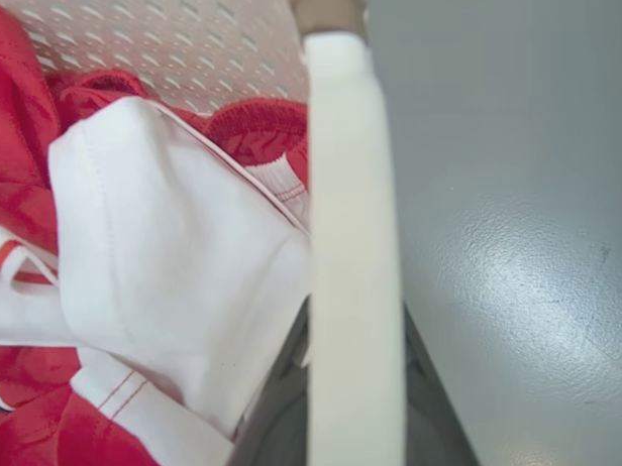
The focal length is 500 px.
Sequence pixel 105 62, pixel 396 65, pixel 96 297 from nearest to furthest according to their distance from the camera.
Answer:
1. pixel 96 297
2. pixel 105 62
3. pixel 396 65

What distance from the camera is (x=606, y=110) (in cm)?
19.5

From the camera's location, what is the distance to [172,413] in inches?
5.85

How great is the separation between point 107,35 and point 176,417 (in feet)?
0.40

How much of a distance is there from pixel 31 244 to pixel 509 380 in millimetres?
179

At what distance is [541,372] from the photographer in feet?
0.63

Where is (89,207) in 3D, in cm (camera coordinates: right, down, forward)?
(-6.6, -0.7, 15.1)

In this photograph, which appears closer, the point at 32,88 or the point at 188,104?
the point at 32,88

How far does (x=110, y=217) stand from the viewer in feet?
0.50

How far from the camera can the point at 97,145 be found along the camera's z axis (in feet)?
0.50

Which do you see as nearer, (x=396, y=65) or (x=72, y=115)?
(x=72, y=115)

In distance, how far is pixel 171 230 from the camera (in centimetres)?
15.8

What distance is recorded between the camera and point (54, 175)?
15.1 centimetres

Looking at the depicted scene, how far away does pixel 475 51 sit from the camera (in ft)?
0.69

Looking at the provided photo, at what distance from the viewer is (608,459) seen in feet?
0.60

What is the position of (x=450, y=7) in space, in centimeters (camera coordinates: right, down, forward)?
(6.0, -9.6, 21.5)

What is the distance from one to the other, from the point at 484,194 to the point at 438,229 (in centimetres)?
2.3

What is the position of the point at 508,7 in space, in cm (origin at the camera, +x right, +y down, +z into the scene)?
(8.3, -9.4, 20.9)

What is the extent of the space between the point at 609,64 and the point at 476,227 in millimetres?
84

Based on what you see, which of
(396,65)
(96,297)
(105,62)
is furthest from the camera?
(396,65)

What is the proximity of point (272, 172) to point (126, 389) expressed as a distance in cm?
8.5

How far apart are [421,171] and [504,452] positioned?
0.395ft
